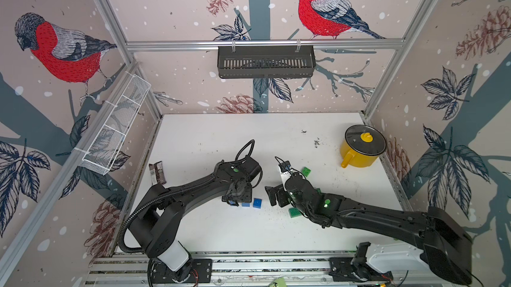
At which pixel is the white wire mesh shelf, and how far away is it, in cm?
(102, 149), 81.0 cm
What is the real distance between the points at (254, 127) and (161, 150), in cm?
48.7
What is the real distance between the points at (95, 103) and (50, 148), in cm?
23.1
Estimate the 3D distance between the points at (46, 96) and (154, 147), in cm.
51.0
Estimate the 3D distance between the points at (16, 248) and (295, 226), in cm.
78.6
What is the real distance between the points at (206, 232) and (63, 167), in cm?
51.0
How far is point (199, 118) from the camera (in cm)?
123.0
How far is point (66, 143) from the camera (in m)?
0.69
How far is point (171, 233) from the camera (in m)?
0.46
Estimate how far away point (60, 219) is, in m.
0.64
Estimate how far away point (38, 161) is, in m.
0.59
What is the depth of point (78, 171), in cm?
72.0
